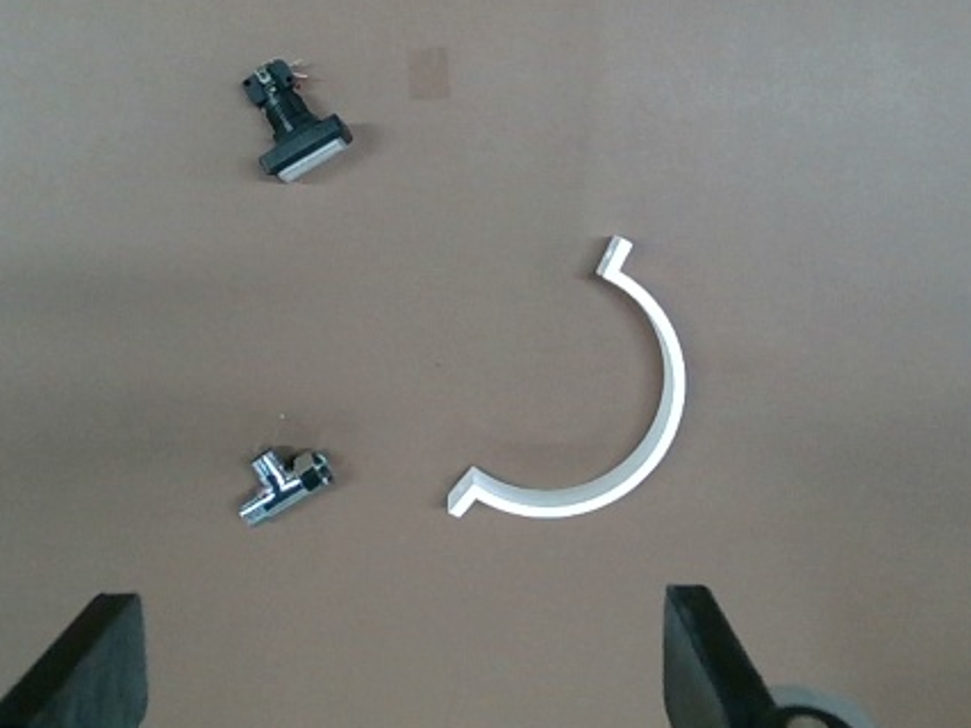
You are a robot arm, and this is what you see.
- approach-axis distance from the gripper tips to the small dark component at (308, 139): 33.3 cm.
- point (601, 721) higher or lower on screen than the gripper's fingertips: Lower.
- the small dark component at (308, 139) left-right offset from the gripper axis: Left 7.6 cm.
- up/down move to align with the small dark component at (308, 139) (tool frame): Up 10.8 cm.
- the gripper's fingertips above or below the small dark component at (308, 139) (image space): Below.
